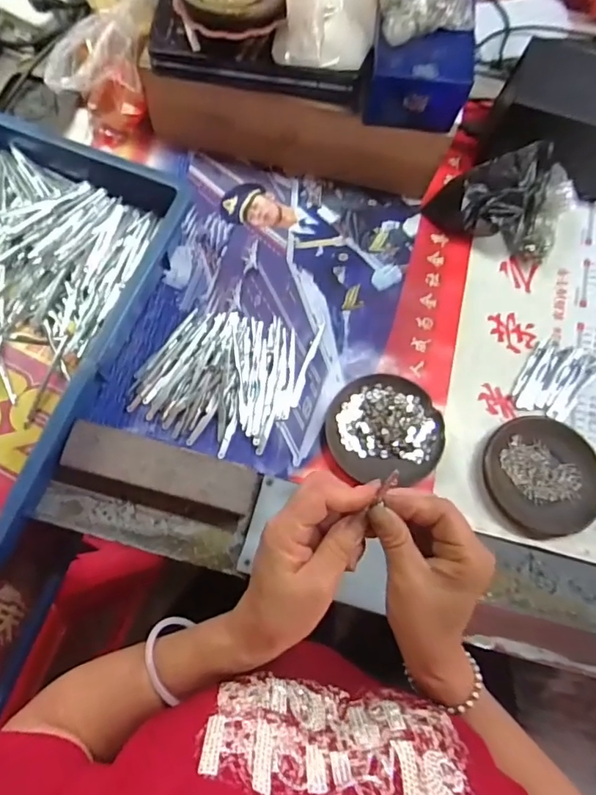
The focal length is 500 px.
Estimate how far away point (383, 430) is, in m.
0.501
